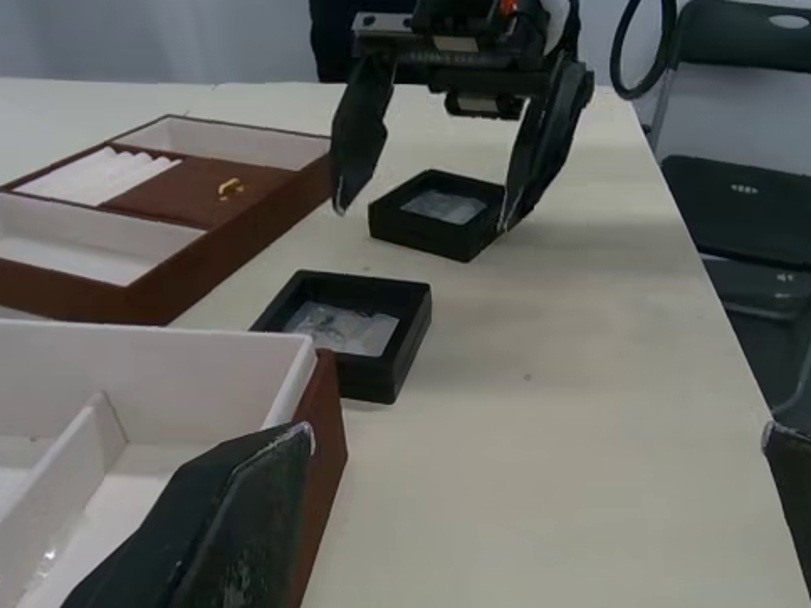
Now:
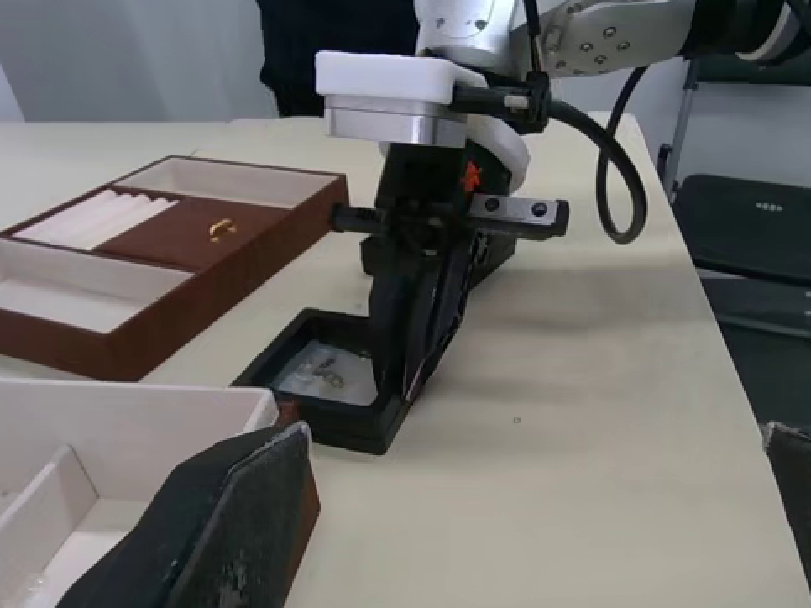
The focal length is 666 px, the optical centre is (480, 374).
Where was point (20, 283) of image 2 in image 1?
[22, 238]
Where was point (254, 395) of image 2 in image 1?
[295, 340]
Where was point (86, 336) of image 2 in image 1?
[104, 289]
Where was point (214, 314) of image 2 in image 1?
[224, 273]
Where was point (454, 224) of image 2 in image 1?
moved
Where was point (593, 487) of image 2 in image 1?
[607, 438]
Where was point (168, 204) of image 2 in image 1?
[171, 163]
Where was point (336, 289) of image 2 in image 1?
[344, 251]
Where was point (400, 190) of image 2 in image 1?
moved
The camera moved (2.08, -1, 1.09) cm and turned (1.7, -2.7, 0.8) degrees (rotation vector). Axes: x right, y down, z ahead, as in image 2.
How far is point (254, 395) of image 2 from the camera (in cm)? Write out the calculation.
Match in image 1: (295, 340)
Lens distortion: small
Without the rotation = (295, 340) rotated by (-1.7, 2.7, -0.8) degrees = (328, 362)
Shift in x = 328 - 254 = 74 px
Pixels from centre = 328 - 480 = -152 px
Depth = (focal length * move right - pixels from centre * move ahead) / shift = (666 * 2.08 - (-152) * 1.09) / 74 = (1385.28 - (-165.68)) / 74 = 1550.96 / 74 = 21.0 cm
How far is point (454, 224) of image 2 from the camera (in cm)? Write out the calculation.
Match in image 1: it moved, so can't triangulate
Depth by eye: about 26.0 cm
